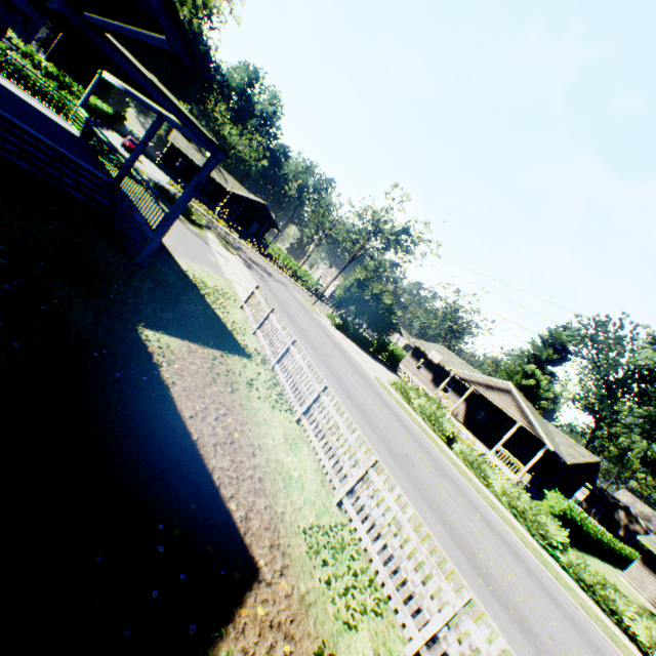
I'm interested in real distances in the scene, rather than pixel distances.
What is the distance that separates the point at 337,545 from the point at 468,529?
7.80 m

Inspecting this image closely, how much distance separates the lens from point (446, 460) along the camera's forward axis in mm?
17828

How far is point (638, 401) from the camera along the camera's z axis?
16.8 meters

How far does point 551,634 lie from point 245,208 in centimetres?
6172

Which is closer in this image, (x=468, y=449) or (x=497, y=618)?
(x=497, y=618)

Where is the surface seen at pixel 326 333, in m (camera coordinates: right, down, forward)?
(-0.13, 0.47, 27.17)

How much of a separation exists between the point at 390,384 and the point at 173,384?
75.5ft

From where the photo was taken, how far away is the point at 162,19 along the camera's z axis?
3.55 metres

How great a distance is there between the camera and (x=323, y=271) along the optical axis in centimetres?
7712

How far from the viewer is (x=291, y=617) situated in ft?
13.1

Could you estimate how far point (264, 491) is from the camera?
18.3ft

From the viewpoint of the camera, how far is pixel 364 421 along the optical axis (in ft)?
43.7

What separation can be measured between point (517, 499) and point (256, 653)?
19.2 metres

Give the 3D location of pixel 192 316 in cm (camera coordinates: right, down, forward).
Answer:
(-410, -36, 989)

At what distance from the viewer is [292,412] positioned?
8.91 meters

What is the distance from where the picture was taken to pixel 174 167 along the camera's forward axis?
51.8 m

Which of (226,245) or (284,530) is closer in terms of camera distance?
(284,530)

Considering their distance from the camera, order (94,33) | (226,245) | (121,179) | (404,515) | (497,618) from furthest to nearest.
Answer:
(226,245) > (121,179) > (497,618) > (94,33) > (404,515)

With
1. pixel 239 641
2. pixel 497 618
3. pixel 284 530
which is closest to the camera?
pixel 239 641

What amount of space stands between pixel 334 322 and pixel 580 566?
2634cm

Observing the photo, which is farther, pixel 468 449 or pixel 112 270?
pixel 468 449

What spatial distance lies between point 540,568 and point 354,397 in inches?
399

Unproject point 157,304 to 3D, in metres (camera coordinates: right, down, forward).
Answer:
(-4.59, -0.62, 8.83)
